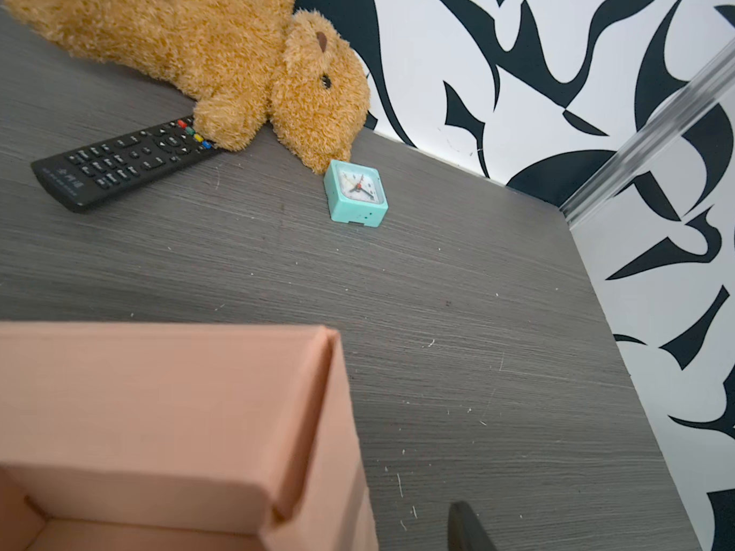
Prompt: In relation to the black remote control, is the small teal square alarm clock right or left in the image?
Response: Right

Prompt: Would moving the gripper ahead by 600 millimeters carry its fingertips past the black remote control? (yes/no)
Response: Yes

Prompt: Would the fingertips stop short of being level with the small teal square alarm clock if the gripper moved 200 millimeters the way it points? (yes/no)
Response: Yes

